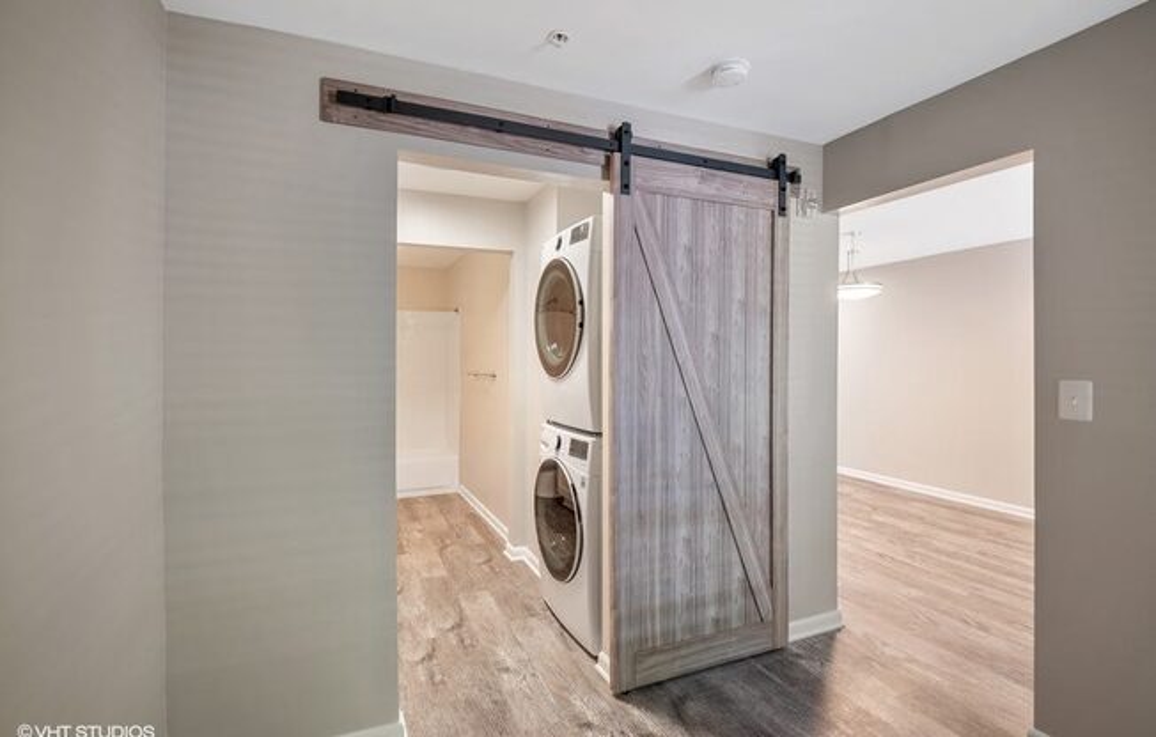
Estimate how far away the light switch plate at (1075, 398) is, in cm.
177.0
